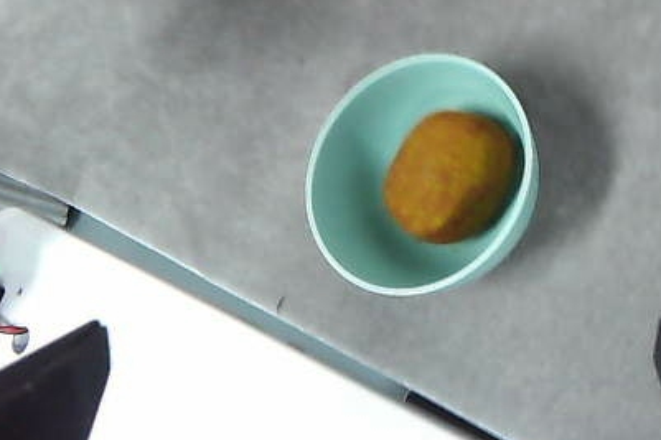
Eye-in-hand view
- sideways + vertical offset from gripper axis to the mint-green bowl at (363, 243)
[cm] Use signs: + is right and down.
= -1.0, 10.3
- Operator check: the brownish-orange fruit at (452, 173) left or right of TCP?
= right
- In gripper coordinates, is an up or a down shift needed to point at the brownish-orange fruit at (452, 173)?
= down
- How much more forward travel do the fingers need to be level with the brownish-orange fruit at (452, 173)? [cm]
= 22.3
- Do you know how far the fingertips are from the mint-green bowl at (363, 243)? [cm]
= 25.5
